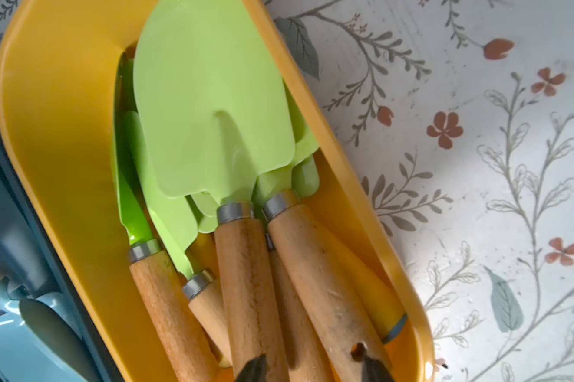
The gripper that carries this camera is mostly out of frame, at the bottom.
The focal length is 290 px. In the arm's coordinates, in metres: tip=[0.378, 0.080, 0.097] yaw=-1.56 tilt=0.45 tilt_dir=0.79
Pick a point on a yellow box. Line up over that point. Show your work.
Yellow box: at (61, 135)
Spot straight below the gripper: (336, 338)
Offset right in the picture: about -0.178 m
Offset up in the picture: about 0.079 m
Picture right, in the arm's axes = (cos(yaw), sin(yaw)) = (cos(-1.56), sin(-1.56)) = (0.011, -1.000)
Picture up, in the arm's axes = (-sin(yaw), cos(yaw)) = (1.000, 0.011)
Move = offset right * picture right + offset up * picture up = -0.178 * (0.011, -1.000) + 0.079 * (1.000, 0.011) = (0.077, 0.179) m
Target = tip + move = (0.378, 0.080) + (0.077, 0.179) = (0.455, 0.259) m
Length of the move = sqrt(0.077^2 + 0.179^2) = 0.195 m
Lined up before moving (within 0.02 m)? 0.195 >= 0.02, so no
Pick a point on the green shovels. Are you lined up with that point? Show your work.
Green shovels: at (210, 103)
Spot straight below the gripper: (336, 338)
Offset right in the picture: about -0.065 m
Offset up in the picture: about 0.090 m
Picture right, in the arm's axes = (cos(yaw), sin(yaw)) = (cos(-1.56), sin(-1.56)) = (0.011, -1.000)
Picture up, in the arm's axes = (-sin(yaw), cos(yaw)) = (1.000, 0.011)
Move = offset right * picture right + offset up * picture up = -0.065 * (0.011, -1.000) + 0.090 * (1.000, 0.011) = (0.089, 0.066) m
Target = tip + move = (0.378, 0.080) + (0.089, 0.066) = (0.467, 0.146) m
Length of the move = sqrt(0.089^2 + 0.066^2) = 0.111 m
Lined up (within 0.02 m)? 0.111 >= 0.02, so no
